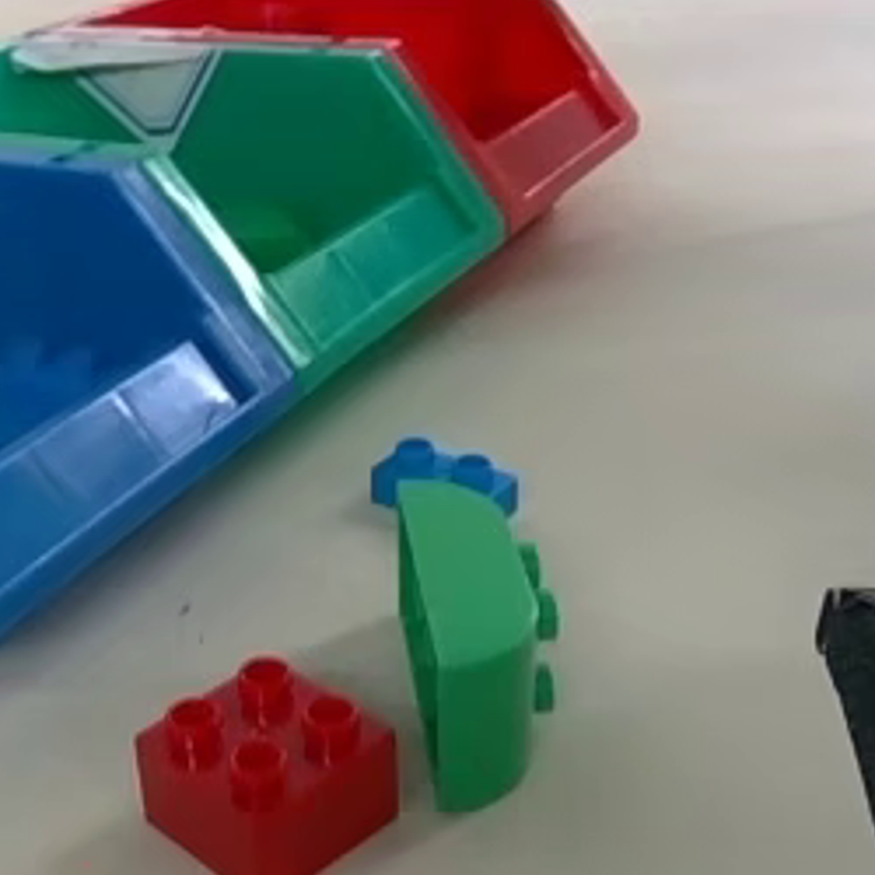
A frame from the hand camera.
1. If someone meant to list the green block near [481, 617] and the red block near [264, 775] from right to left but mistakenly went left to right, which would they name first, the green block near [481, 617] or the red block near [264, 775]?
the red block
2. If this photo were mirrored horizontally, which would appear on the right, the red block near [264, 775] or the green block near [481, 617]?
the red block
